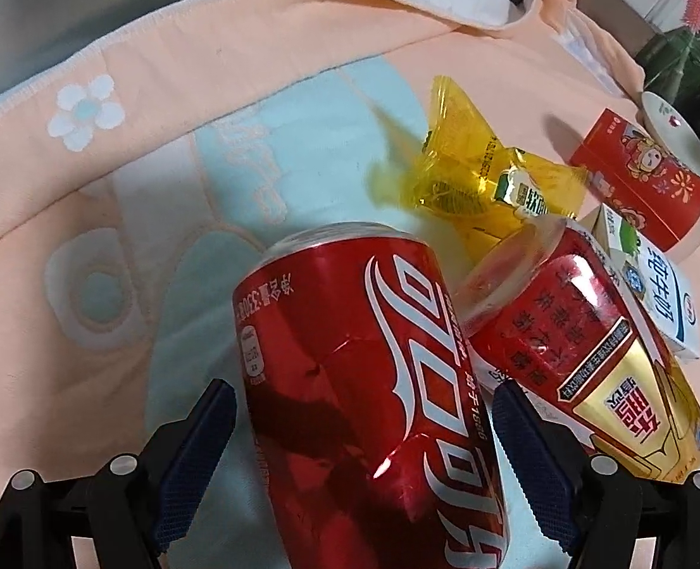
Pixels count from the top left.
Of pixel (311,29) and the red can at (368,417), which one is farther from the camera?
Answer:
pixel (311,29)
What's the z-distance of pixel (489,121) from the camera, in metres? Number only.
Answer:
0.246
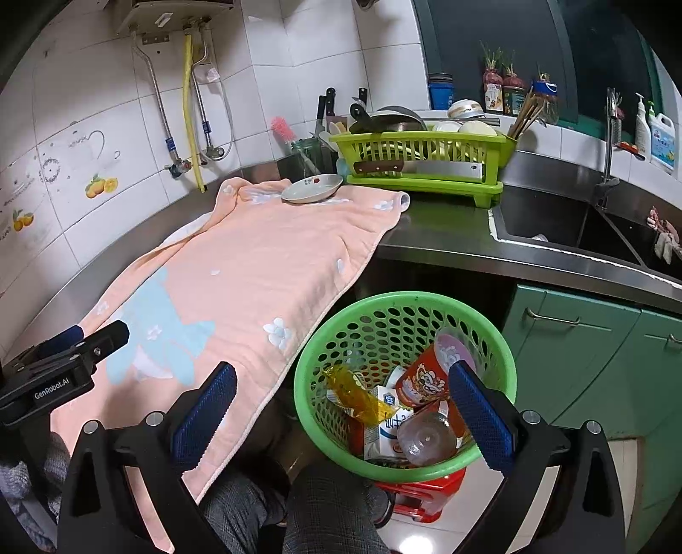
Of pixel (304,70) and the red noodle cup at (423,377), which one is farther from the camera?
Answer:
pixel (304,70)
What's the z-distance of the red stool at (423,494) from the camera, in metres? Number only.
Answer:
0.369
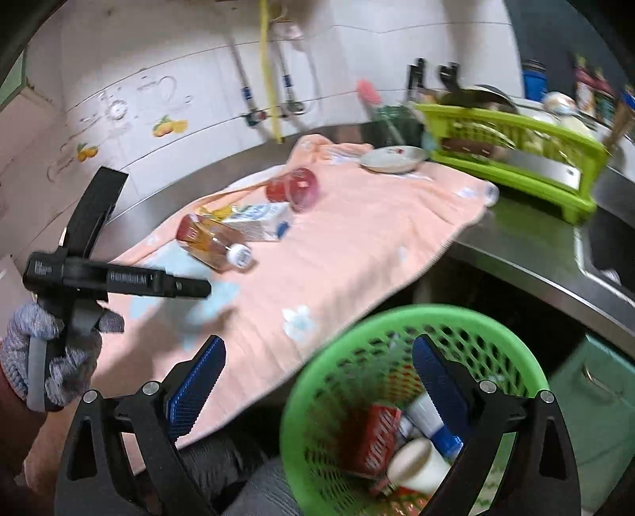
What's the z-distance of the white cup at (415,464) from the camera, in metres? Number only.
Answer:
0.230
